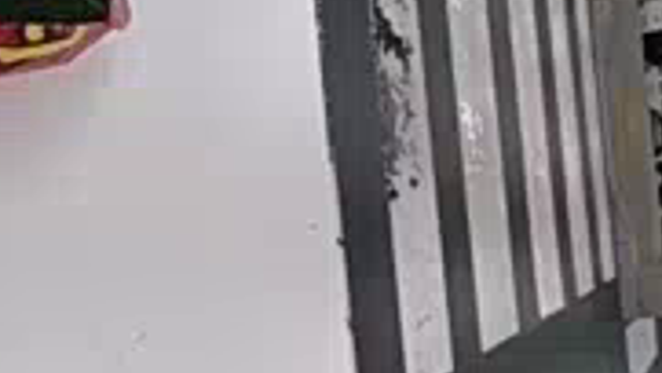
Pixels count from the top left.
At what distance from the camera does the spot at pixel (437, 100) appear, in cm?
About 297.2 cm
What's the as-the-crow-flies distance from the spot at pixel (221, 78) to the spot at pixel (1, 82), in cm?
About 15.8 cm
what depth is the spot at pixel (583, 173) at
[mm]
About 5334 mm
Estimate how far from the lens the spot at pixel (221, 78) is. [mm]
About 496 mm
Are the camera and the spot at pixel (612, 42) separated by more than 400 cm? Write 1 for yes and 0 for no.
1
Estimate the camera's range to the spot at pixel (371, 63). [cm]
About 250.3 cm
